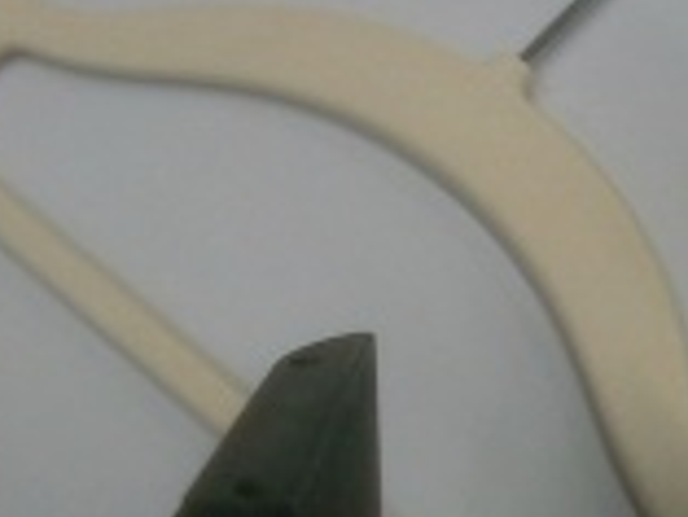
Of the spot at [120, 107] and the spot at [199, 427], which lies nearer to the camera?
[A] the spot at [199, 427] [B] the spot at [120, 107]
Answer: A
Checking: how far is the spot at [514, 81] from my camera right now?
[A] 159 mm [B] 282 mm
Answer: A
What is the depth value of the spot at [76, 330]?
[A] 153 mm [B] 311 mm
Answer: A
